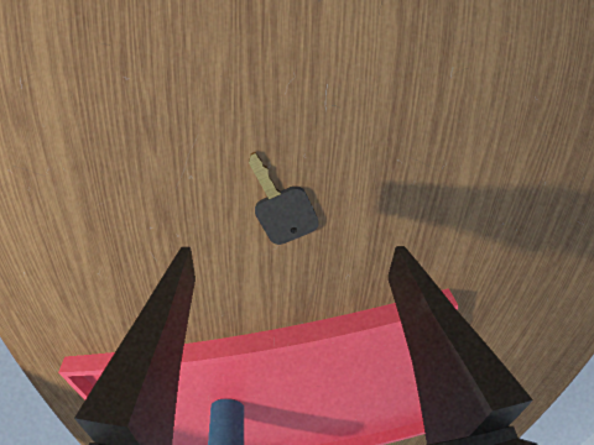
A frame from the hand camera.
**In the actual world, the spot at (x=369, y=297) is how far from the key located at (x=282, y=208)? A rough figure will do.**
4 inches

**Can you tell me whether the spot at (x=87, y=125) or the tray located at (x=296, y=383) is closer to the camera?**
The spot at (x=87, y=125)

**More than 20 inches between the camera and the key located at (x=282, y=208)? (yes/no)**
No

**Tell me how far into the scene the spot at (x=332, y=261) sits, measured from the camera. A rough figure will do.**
8 inches

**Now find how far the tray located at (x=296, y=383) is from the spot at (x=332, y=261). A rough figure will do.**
5 inches

